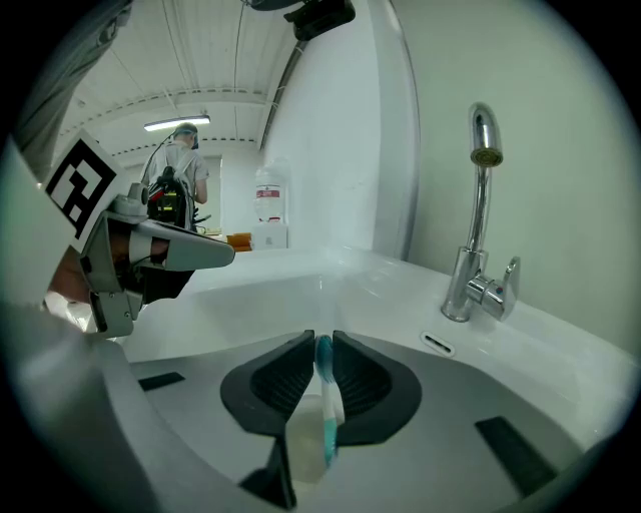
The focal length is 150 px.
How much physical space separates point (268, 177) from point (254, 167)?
10.764ft

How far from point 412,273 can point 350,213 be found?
27.9 cm

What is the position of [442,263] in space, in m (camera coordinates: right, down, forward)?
(0.332, 0.015, 0.363)

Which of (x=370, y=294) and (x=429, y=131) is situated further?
(x=429, y=131)

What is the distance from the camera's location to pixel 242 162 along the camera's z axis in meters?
3.38

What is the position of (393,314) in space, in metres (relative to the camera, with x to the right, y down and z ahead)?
(0.114, 0.093, 0.228)

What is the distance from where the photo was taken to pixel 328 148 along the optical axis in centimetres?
57.3

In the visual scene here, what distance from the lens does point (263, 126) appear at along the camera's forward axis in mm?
2339

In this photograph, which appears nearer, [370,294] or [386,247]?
[370,294]

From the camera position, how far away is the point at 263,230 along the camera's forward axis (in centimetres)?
119.2

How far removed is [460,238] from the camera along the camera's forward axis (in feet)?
1.03

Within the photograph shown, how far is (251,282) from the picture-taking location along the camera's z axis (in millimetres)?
315

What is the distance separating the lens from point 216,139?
2869mm

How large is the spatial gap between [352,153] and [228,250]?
48.6 cm

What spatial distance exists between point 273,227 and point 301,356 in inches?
48.81

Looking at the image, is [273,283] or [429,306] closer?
[429,306]

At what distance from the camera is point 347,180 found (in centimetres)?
48.0

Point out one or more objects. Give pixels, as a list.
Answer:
- person (181, 165)
